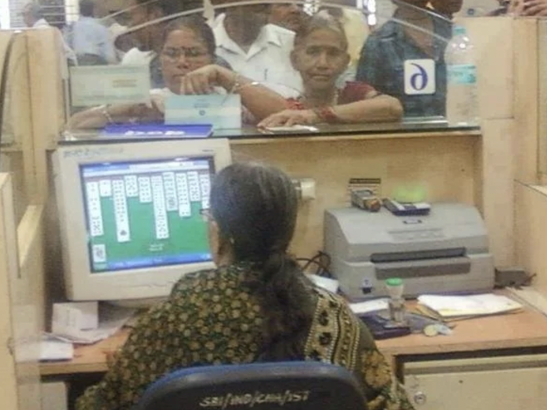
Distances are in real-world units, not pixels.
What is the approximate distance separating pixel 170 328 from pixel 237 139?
0.90 meters

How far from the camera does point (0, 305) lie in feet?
5.05

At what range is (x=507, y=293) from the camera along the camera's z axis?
2.49 m

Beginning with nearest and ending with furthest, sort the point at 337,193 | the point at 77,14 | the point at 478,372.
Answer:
the point at 478,372, the point at 337,193, the point at 77,14

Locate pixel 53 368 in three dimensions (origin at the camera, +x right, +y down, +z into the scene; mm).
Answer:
(-470, 350, 2061)

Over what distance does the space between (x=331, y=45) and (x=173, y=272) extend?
0.83m

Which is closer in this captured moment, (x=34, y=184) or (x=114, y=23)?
(x=34, y=184)

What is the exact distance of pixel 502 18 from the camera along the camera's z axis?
2556 millimetres

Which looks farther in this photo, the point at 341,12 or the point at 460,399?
the point at 341,12

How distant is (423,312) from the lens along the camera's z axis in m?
2.35

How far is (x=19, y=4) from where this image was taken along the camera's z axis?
4450 millimetres

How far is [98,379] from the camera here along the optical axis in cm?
218

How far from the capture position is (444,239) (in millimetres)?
2432

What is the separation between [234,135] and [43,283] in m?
0.61

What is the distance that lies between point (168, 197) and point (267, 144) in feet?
1.14

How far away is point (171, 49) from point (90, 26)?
0.25 m

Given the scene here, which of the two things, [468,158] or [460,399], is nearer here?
[460,399]

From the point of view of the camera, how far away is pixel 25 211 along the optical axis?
7.18ft

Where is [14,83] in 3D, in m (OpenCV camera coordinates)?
(-0.61, -0.29, 2.27)

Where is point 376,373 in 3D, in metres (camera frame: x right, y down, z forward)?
(0.19, 0.31, 1.75)

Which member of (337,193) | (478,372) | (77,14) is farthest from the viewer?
(77,14)

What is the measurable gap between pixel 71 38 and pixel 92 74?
0.21 meters

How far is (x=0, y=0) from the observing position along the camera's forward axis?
4.43 metres
